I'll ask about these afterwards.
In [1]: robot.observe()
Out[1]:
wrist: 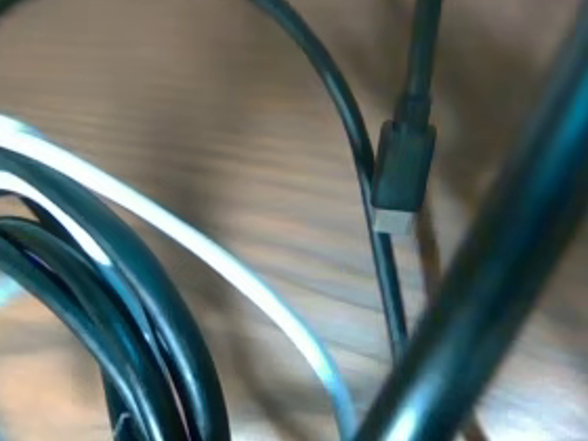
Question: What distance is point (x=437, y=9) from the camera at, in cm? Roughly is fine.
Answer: 18 centimetres

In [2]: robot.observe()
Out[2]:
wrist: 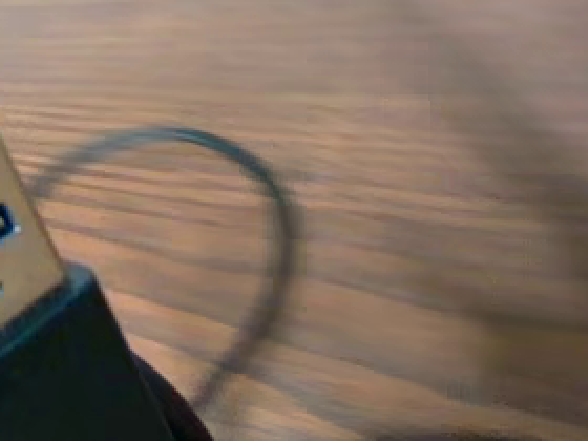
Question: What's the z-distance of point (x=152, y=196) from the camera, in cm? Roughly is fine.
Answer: 27 centimetres

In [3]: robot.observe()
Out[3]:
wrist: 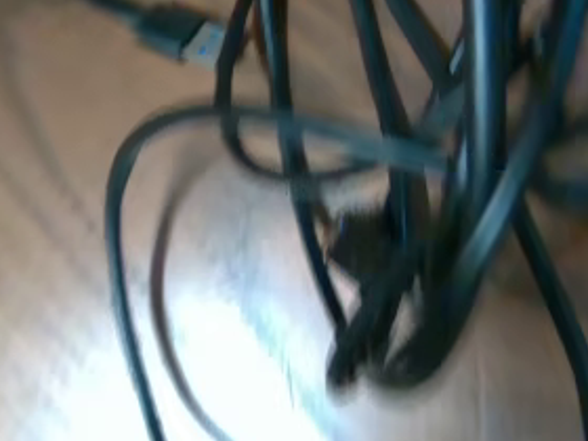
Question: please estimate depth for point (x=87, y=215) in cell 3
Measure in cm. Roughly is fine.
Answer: 22 centimetres

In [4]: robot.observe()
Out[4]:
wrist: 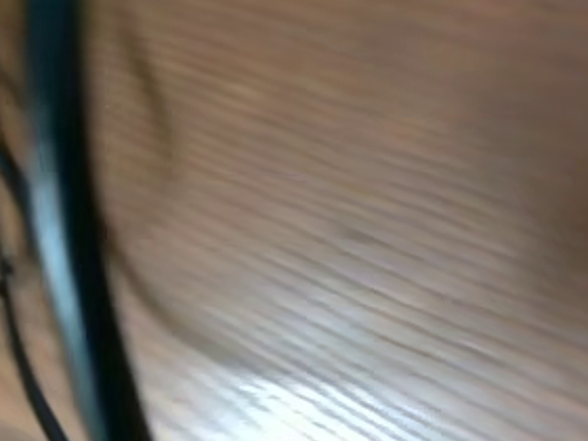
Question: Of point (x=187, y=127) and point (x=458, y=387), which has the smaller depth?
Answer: Point (x=458, y=387)

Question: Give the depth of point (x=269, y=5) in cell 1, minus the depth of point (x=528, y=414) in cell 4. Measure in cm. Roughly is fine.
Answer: 3 centimetres

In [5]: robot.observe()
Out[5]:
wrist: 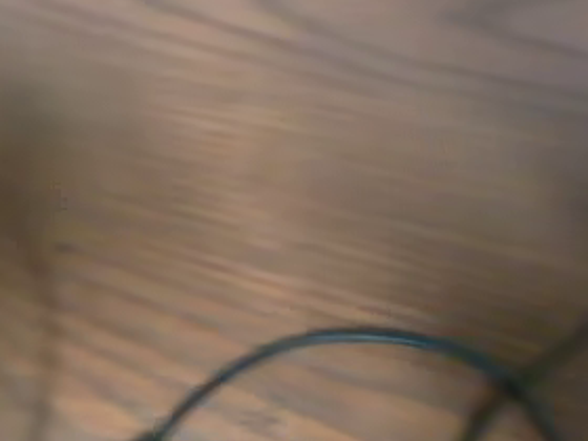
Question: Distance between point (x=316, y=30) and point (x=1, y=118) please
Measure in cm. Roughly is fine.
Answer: 17 centimetres

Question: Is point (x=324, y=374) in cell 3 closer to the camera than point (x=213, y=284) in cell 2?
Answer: Yes

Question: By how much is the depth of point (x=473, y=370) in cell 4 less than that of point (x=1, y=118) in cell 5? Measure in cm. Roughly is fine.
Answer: 17 centimetres

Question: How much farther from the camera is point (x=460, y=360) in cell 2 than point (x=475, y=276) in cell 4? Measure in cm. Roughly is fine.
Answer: 5 centimetres

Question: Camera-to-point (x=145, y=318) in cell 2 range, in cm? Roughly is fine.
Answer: 25 centimetres

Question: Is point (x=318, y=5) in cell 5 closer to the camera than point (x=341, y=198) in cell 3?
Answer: No

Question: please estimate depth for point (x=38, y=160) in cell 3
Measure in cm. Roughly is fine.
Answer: 23 centimetres

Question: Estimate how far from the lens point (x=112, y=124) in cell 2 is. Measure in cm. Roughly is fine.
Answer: 30 centimetres

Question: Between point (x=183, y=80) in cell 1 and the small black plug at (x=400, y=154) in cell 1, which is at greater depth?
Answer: Point (x=183, y=80) in cell 1

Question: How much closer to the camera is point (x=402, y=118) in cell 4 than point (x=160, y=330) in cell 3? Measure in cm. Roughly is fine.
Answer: 3 centimetres

